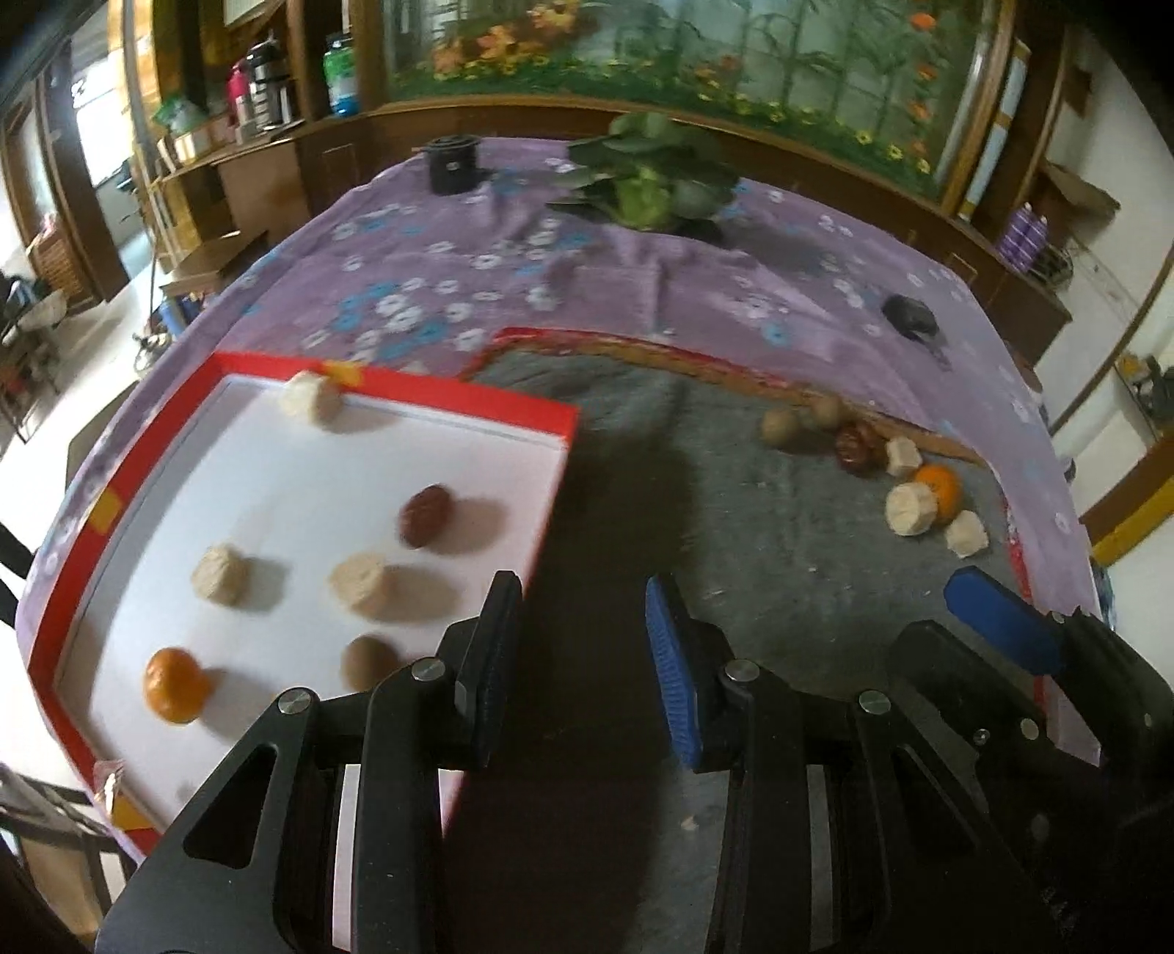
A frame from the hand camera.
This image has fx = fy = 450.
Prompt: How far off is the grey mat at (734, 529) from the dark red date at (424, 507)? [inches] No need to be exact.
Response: 6 inches

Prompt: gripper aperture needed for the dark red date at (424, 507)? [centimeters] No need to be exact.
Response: 2 centimeters

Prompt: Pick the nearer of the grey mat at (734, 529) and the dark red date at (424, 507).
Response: the dark red date

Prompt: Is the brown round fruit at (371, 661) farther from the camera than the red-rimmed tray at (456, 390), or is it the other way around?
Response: the red-rimmed tray

